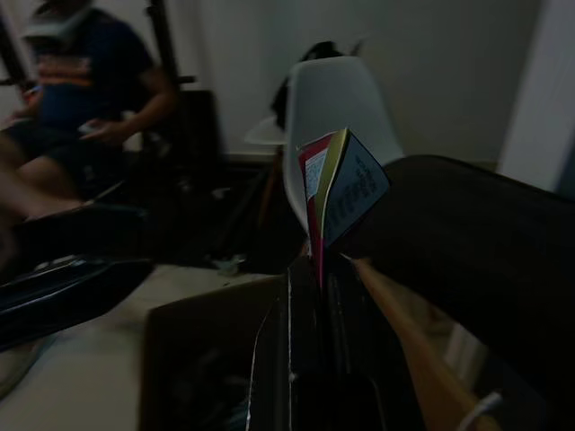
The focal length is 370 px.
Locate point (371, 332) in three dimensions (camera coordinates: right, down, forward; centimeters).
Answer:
(1.7, 2.5, 7.3)

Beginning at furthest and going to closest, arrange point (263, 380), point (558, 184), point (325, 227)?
point (558, 184) > point (325, 227) > point (263, 380)

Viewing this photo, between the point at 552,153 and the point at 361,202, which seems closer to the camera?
the point at 361,202

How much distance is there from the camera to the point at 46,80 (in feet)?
3.93

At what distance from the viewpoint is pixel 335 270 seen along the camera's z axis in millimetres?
87

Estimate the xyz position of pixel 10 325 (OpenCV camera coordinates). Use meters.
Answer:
(-0.089, 0.037, 0.117)

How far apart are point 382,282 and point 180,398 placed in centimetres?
28.1

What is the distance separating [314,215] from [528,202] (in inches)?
14.28

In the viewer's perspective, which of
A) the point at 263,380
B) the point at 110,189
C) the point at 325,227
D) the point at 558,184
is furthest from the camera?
the point at 110,189

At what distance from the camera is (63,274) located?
0.12 metres

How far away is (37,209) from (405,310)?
894 mm

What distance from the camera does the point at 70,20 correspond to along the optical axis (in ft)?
3.67

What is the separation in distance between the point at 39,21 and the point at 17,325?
135.7cm

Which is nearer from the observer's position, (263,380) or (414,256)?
(263,380)

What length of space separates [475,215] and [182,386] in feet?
1.28

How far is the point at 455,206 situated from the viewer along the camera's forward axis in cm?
42.5

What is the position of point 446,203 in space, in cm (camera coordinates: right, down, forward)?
(18.9, -0.8, 43.4)

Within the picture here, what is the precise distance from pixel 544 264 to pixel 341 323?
0.37m

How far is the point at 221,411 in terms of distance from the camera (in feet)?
1.38

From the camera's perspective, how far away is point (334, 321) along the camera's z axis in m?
0.07

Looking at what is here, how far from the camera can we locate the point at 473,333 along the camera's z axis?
16.03 inches

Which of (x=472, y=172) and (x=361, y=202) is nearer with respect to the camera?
(x=361, y=202)

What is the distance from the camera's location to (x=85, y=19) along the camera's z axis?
44.93 inches
